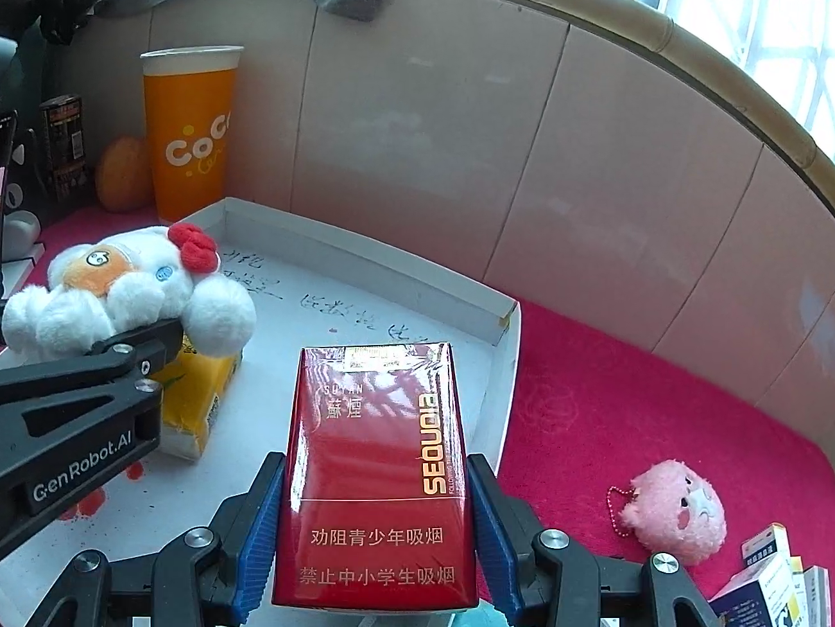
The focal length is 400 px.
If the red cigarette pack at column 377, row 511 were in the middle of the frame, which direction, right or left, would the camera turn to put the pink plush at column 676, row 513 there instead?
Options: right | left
right
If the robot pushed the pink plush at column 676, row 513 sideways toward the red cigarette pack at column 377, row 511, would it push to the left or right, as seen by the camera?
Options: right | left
left
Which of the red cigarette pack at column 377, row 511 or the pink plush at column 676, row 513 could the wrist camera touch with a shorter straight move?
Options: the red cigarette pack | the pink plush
the red cigarette pack
